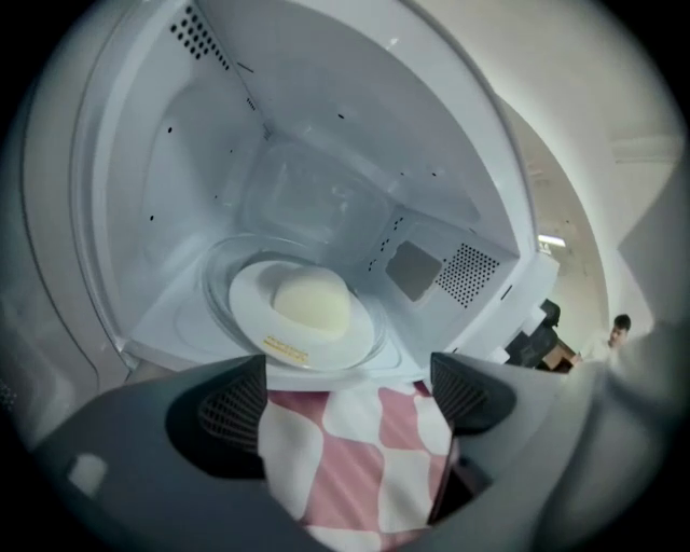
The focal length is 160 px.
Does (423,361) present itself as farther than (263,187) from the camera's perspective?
No

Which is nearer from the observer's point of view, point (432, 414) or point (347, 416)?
point (347, 416)

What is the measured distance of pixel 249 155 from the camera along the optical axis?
192mm

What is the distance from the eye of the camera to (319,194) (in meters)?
0.285

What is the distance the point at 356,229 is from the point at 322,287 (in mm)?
223

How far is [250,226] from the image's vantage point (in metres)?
0.274

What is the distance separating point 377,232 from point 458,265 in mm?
197

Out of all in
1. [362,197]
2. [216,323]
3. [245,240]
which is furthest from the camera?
[362,197]

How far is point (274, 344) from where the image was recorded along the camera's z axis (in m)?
0.121

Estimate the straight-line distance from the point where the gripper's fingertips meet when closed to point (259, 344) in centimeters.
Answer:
7.7

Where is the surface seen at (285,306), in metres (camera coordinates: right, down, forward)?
(-0.057, 0.028, 0.142)

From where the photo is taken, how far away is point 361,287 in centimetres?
32.1

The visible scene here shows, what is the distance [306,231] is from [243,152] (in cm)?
18.0

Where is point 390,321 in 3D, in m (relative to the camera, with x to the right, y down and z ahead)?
(0.071, 0.075, 0.254)

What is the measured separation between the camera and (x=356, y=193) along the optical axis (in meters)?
0.297

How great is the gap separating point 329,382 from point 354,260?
27.7 centimetres

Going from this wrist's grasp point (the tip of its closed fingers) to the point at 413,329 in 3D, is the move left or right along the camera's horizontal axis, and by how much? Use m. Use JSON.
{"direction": "right", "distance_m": 0.089}

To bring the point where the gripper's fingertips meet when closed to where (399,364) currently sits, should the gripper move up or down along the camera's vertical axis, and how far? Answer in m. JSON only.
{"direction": "down", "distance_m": 0.058}

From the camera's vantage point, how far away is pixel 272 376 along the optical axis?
0.113 metres

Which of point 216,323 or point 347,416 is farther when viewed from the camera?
point 347,416

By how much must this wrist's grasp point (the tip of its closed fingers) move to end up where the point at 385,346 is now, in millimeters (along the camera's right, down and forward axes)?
(41, 38, 86)

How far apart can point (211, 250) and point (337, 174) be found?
24.0 centimetres

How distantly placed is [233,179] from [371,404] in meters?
0.360

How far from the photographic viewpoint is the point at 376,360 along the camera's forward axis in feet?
0.564

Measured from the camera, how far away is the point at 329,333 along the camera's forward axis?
0.503 ft

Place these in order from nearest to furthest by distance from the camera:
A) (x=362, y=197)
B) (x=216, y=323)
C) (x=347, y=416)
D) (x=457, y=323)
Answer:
(x=216, y=323) → (x=347, y=416) → (x=457, y=323) → (x=362, y=197)

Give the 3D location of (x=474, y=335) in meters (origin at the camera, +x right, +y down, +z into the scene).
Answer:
(0.168, 0.079, 0.175)
